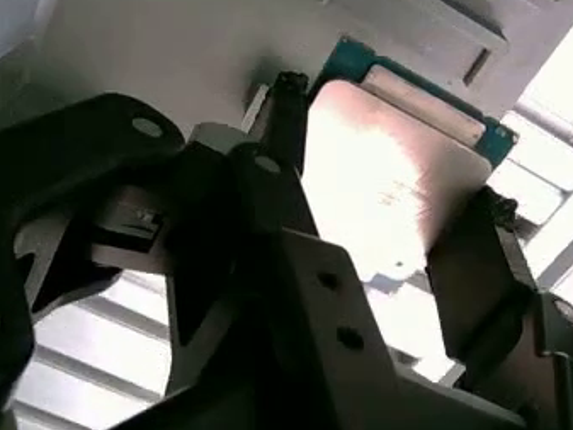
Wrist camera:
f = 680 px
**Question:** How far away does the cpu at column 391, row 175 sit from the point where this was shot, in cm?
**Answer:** Maybe 14.5cm.

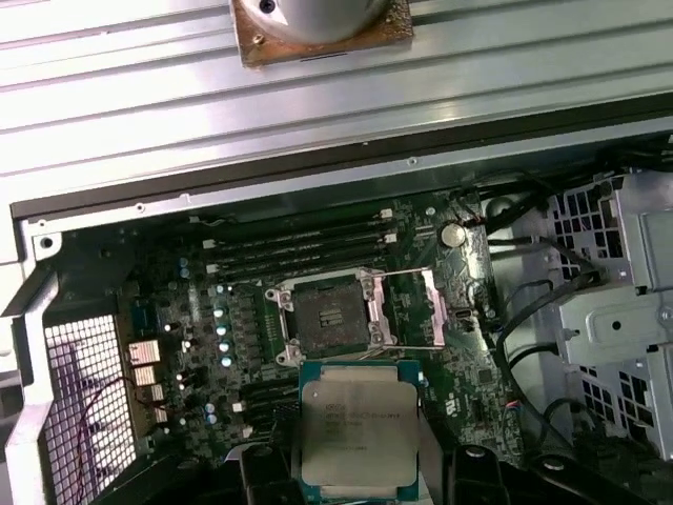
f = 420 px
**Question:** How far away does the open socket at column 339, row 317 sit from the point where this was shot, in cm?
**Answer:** Maybe 35.2cm.

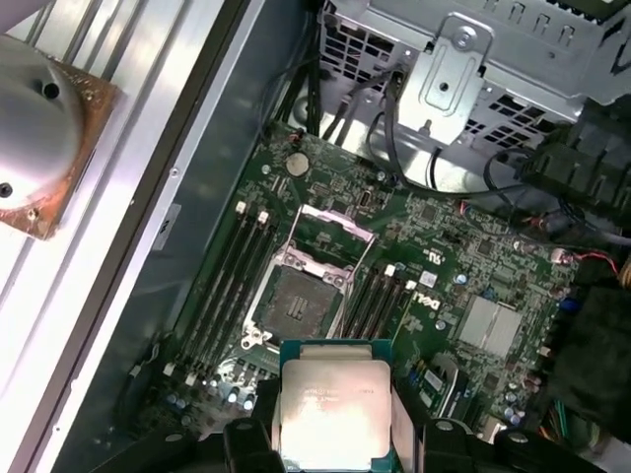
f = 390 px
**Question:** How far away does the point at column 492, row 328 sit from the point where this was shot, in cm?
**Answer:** Maybe 33.2cm.

